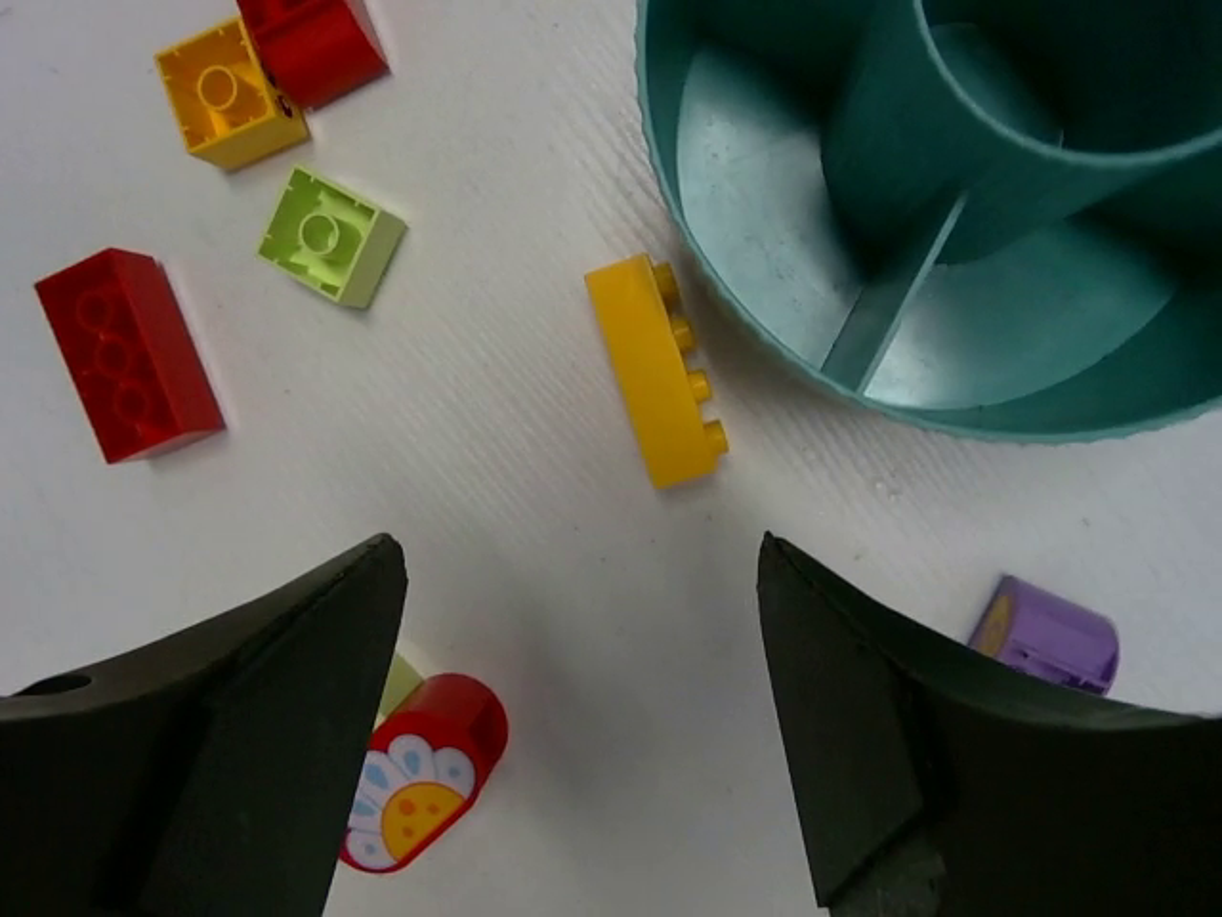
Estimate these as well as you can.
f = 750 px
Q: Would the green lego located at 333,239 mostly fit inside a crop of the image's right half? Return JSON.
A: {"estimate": "no"}
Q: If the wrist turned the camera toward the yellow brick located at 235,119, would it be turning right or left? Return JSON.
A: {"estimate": "left"}
